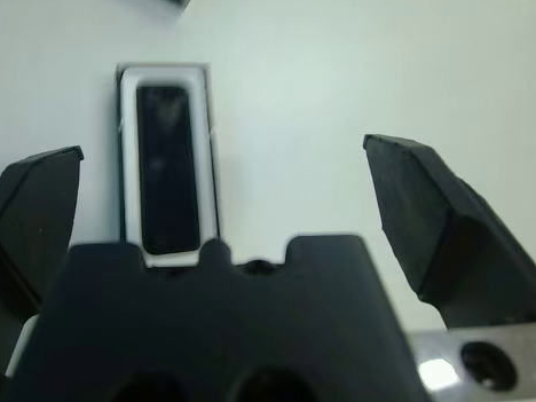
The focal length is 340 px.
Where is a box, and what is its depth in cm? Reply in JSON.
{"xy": [125, 156], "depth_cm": 16.8}
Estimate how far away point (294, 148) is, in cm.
21.2
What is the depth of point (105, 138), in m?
0.188
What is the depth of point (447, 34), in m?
0.258
